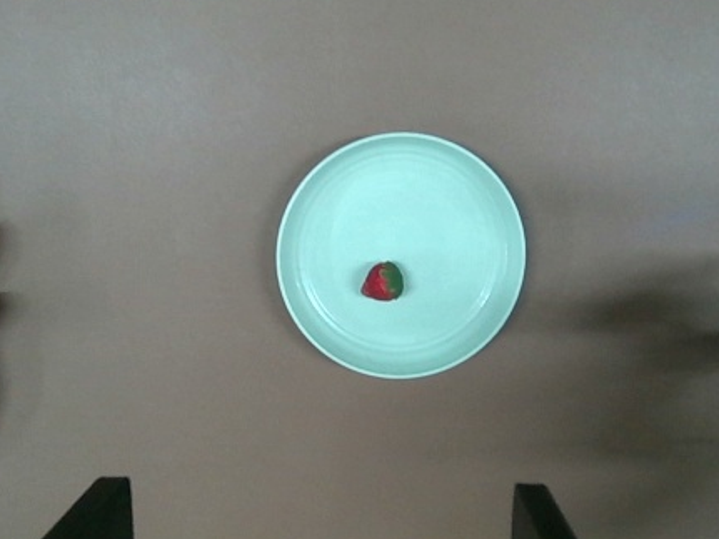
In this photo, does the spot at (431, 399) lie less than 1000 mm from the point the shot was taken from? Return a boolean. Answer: true
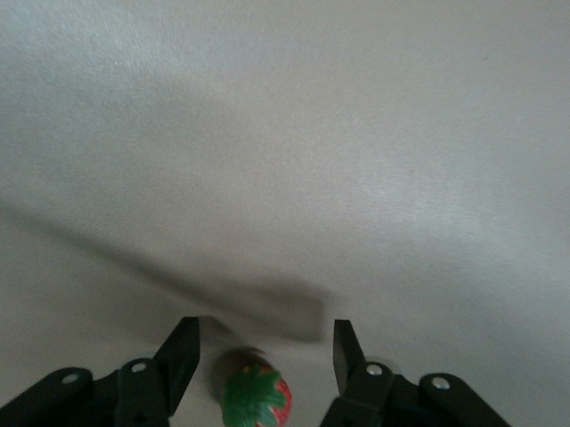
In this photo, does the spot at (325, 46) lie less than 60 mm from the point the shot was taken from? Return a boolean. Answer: false
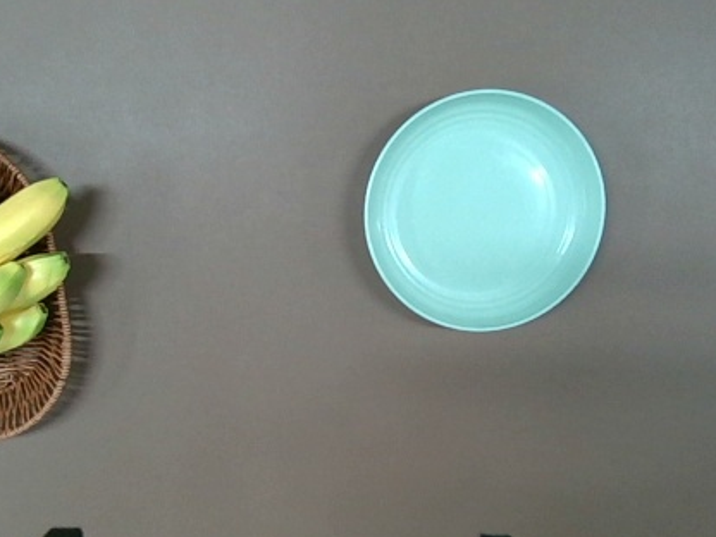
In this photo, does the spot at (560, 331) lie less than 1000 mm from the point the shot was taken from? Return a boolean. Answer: true
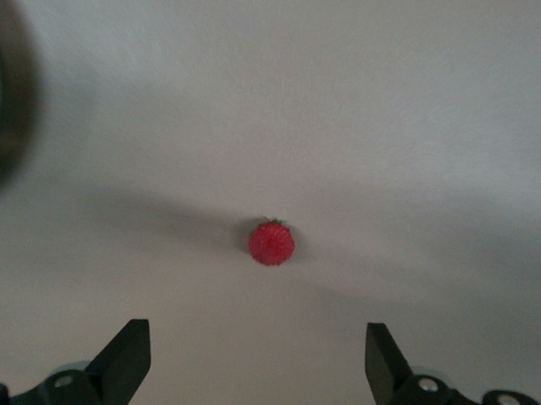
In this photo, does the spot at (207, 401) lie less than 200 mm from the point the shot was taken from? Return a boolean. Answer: false
